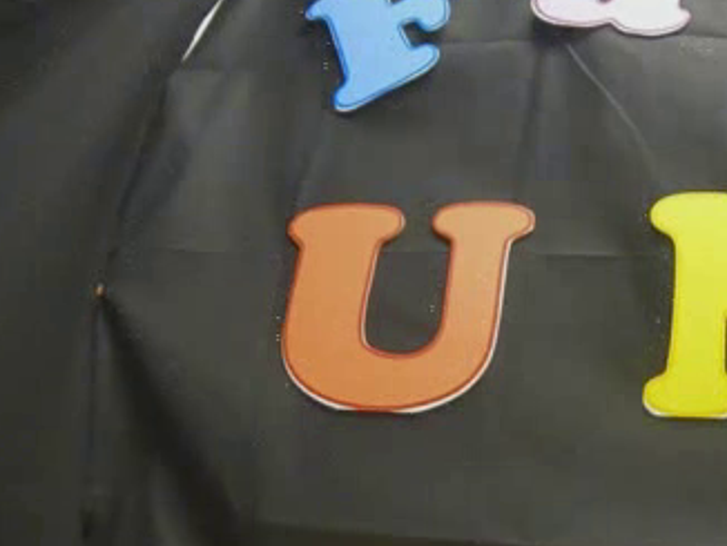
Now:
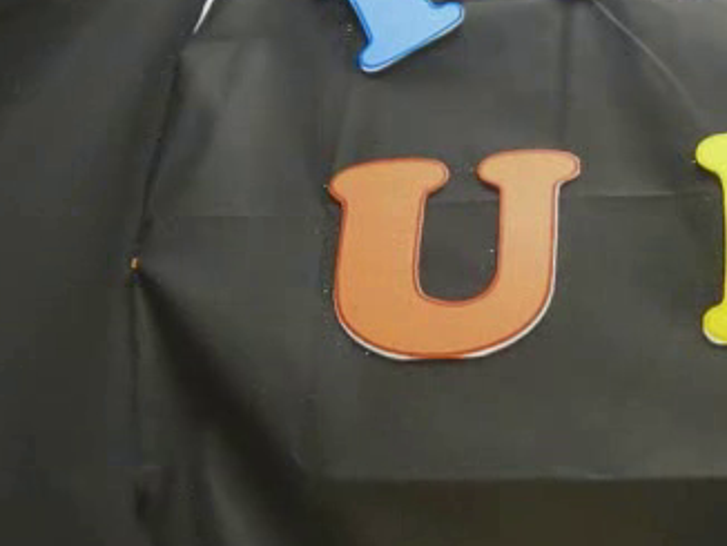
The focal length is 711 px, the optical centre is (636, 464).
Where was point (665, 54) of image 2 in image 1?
[632, 107]
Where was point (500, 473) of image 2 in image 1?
[425, 531]
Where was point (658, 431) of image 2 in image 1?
[586, 500]
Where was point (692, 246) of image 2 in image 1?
[639, 311]
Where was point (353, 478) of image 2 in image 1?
[285, 523]
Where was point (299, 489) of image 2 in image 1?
[235, 528]
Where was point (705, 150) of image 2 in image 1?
[661, 211]
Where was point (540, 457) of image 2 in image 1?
[465, 519]
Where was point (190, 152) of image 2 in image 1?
[166, 183]
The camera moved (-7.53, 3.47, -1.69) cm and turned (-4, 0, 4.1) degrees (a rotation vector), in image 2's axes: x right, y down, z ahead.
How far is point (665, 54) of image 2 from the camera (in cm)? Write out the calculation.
Match in image 1: (632, 107)
Lens distortion: too large to triangulate
Depth by eye ≈ 75.2 cm
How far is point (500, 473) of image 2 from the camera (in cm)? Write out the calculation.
Match in image 1: (425, 531)
Lens distortion: too large to triangulate
Depth by eye ≈ 75.7 cm
